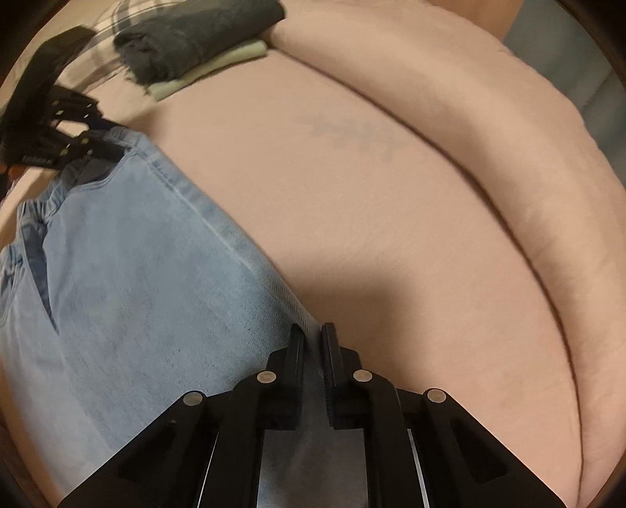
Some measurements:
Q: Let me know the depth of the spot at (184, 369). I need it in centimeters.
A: About 9.8 cm
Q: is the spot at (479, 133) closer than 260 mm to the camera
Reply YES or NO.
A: YES
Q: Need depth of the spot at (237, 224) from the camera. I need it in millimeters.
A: About 129 mm
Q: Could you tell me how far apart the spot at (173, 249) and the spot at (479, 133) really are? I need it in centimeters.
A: About 20.6 cm
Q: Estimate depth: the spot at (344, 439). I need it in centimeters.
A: About 9.3 cm
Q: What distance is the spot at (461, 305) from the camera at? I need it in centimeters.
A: About 12.2 cm
